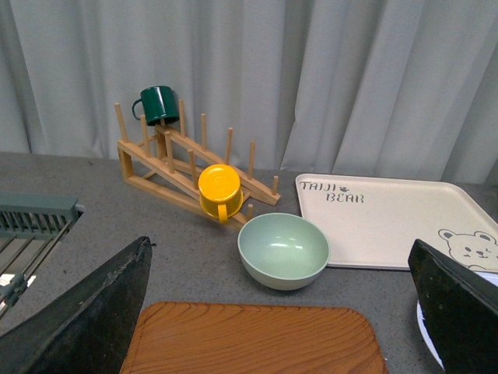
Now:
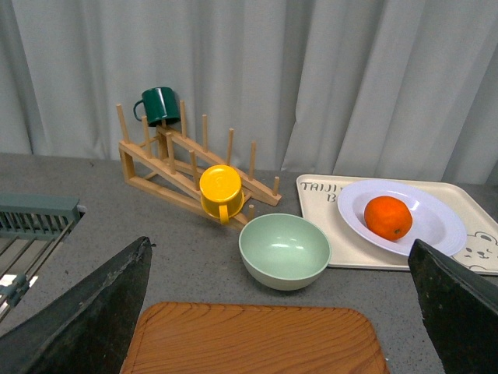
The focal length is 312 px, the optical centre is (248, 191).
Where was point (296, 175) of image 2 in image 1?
[295, 174]
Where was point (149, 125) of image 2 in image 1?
[148, 124]
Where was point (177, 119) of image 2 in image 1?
[176, 118]
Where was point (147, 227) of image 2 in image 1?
[146, 227]
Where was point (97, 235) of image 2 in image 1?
[96, 235]
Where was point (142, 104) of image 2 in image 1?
[140, 102]
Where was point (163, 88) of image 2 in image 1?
[161, 87]
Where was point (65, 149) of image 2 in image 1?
[64, 148]
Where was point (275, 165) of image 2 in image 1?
[274, 164]
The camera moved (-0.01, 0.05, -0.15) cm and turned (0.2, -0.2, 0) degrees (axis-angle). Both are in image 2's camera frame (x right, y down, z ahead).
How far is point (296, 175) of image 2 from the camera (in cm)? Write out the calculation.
Match in image 1: (295, 174)
Lens distortion: small
Corrected for the turn = (295, 174) rotated by (-0.2, 0.2, 0) degrees = (296, 175)
Parallax in x = 296 - 296 = 0 px, too small to triangulate
Depth ≈ 74.4 cm
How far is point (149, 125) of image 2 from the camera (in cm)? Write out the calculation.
Match in image 1: (148, 124)
Lens distortion: small
Corrected for the turn = (148, 124) rotated by (-0.2, 0.2, 0) degrees = (149, 125)
Parallax in x = 149 - 149 = 0 px, too small to triangulate
Depth ≈ 68.1 cm
